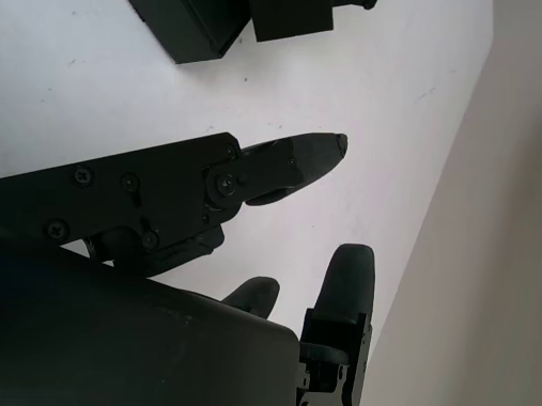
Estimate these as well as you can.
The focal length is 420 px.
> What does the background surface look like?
Plain white, with small marks
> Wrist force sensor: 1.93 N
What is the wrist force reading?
1.93 N
> In this picture, how far from the camera is the spot located at <176, 11>?
212 mm.
> How far from the camera would you say the point at <123, 71> is?
229 mm.
> The point at <385, 21> is less than 1000 mm from camera, true?
Yes.
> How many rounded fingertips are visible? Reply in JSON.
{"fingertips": 3}
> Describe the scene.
Black mechanical fingers with screws and joints reach in from the left and bottom over a plain white surface with a few small marks. A black, angular object is partly visible at the top edge, and a plain beige-grey area lies along the right side.
> the depth at the point at <360, 94>?
473 mm.
